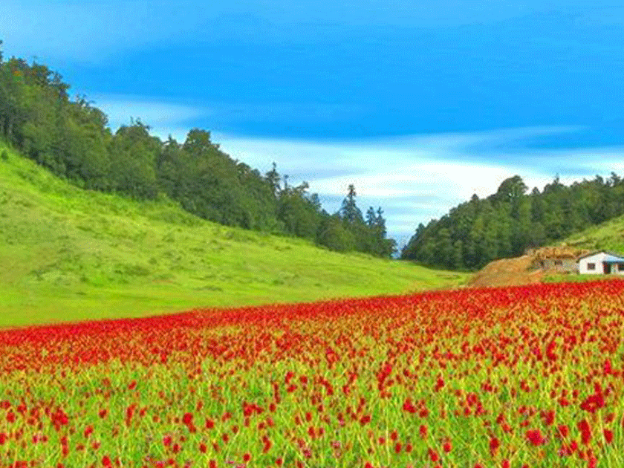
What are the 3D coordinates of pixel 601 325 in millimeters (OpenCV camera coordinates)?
(5039, 1600, 15882)

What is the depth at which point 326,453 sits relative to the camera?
30.0ft

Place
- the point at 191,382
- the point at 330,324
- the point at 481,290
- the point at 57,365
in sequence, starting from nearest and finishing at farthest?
1. the point at 191,382
2. the point at 57,365
3. the point at 330,324
4. the point at 481,290

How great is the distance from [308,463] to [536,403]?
2.72m

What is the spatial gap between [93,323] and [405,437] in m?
28.4

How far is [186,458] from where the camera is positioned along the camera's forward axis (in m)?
9.22

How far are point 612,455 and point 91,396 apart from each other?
9.86m

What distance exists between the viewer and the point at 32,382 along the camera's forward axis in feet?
55.6

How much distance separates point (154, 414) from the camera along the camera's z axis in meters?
12.2

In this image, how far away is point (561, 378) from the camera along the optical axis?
10.4 meters

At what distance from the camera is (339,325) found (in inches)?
857

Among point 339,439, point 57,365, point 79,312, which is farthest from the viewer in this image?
point 79,312

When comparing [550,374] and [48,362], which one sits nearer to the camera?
[550,374]

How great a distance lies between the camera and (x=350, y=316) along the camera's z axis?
24718mm

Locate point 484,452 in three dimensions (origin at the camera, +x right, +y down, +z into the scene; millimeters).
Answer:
(1622, 2057, 8629)

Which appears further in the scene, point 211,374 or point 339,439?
point 211,374

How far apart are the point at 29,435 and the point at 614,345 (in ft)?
25.1

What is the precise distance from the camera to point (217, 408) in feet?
43.1

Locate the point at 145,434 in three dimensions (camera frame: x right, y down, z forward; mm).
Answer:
(-1966, 2367, 11091)

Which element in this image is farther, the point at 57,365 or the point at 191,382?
the point at 57,365

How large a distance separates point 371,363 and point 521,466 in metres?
6.44

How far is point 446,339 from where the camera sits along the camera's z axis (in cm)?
1632

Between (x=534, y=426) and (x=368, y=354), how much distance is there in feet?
20.2
